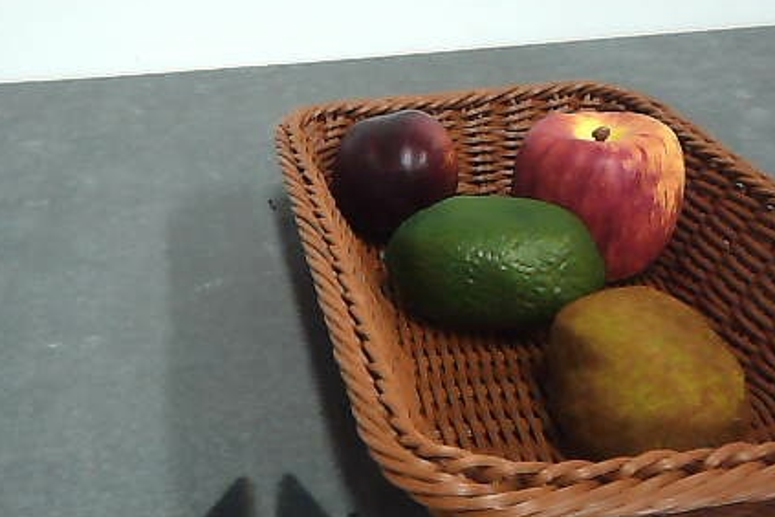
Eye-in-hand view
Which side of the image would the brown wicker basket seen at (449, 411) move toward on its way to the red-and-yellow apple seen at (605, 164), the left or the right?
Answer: Right.
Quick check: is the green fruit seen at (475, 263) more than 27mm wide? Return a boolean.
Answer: True
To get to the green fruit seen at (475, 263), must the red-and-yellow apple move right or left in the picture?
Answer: Left.
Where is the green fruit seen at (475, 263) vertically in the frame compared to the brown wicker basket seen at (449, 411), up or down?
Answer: Up.
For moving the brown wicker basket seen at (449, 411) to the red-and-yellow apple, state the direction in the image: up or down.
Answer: Up.
